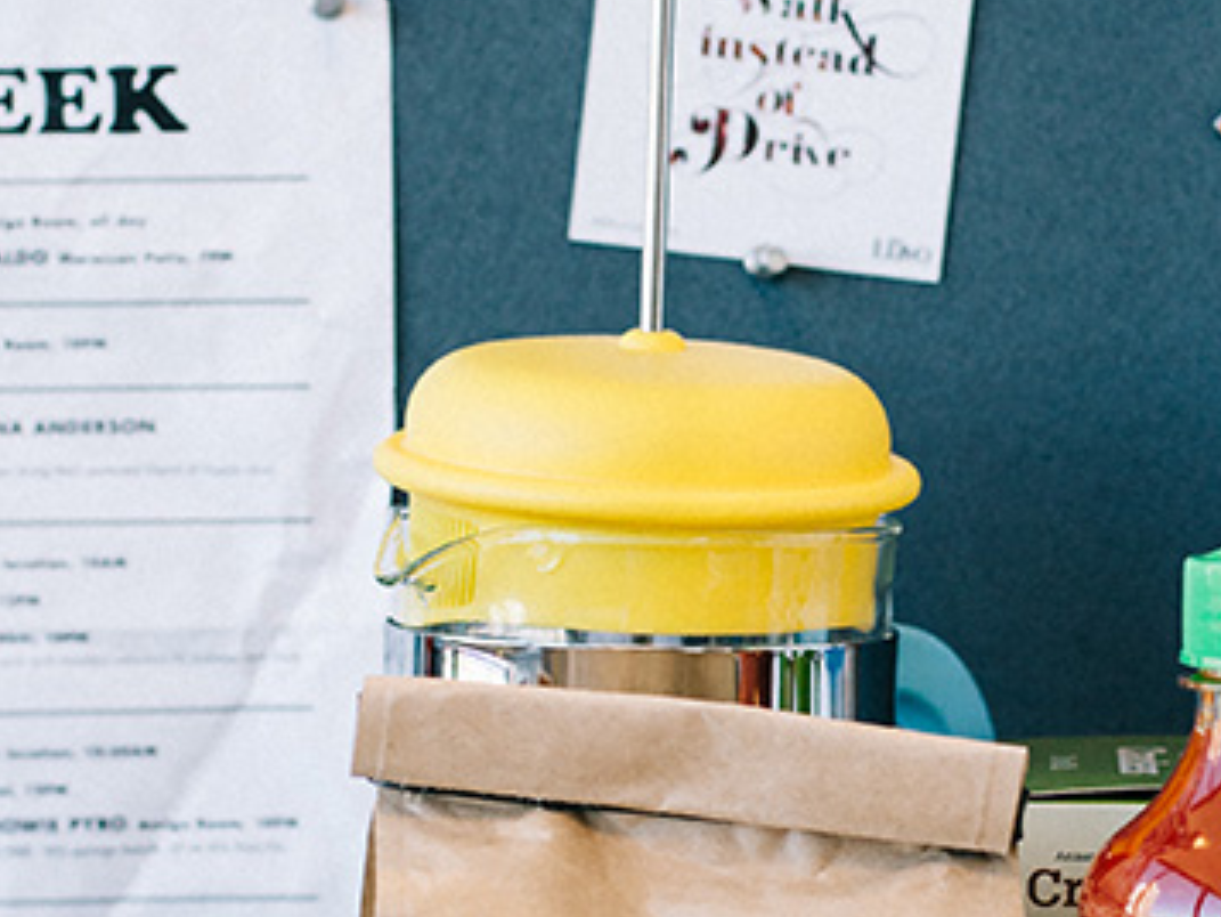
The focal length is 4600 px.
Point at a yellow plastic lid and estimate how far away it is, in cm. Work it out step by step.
Pixel: (648, 436)
Edges: (388, 436), (908, 460)
Apparent span = sqrt((908 - 388)^2 + (460 - 436)^2) = 521 px
True span: about 10.1 cm
Distance from the camera = focal length * true span / apparent span = 4600 * 10.1 / 521 = 89.2 cm
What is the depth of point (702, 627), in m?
0.902
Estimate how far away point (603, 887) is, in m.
0.867
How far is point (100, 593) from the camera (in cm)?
103.0
